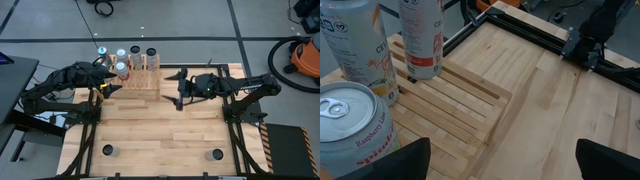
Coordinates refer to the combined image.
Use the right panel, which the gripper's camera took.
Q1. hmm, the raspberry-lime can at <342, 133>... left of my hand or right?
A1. In the photo, the raspberry-lime can at <342, 133> is found to the left of the gripper.

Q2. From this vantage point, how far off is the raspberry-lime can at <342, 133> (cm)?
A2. The distance from the camera to the raspberry-lime can at <342, 133> is 14.4 cm.

